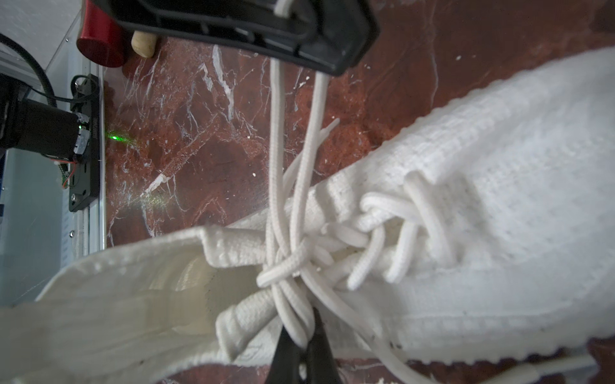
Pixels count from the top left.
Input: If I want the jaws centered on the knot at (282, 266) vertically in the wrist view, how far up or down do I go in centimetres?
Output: 3.8 cm up.
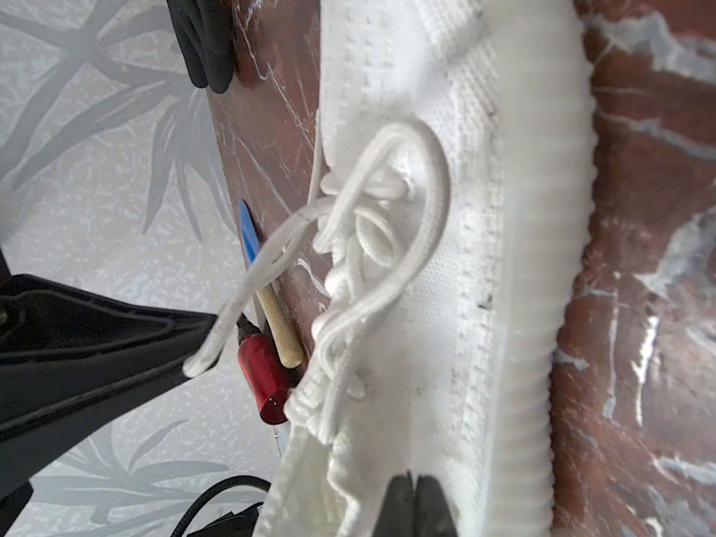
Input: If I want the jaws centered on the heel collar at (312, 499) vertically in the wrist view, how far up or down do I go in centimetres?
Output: 6.9 cm down.
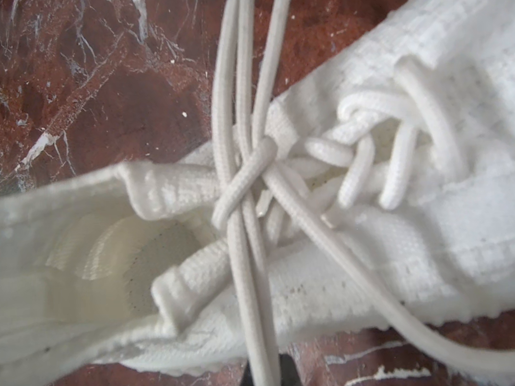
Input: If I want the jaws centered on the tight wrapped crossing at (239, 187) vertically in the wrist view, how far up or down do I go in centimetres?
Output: 5.3 cm up.
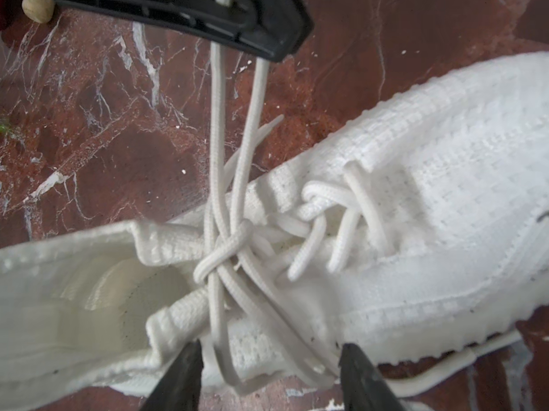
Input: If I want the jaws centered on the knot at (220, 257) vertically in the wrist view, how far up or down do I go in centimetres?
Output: 2.7 cm up.
